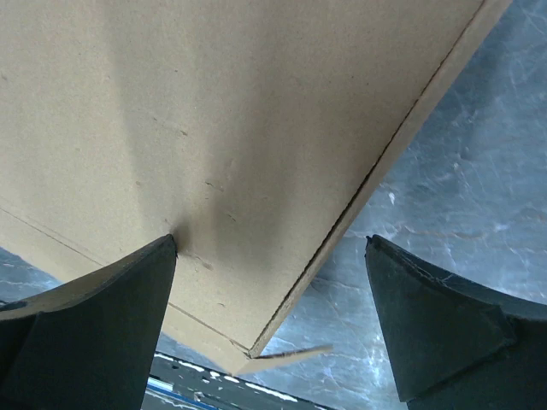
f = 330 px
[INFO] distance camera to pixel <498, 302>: 0.08 m
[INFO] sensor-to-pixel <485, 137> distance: 0.15 m
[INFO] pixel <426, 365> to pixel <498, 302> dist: 0.03 m
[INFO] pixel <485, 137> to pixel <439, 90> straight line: 0.07 m
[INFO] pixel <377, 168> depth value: 0.11 m
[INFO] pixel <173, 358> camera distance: 0.32 m
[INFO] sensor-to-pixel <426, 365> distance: 0.09 m
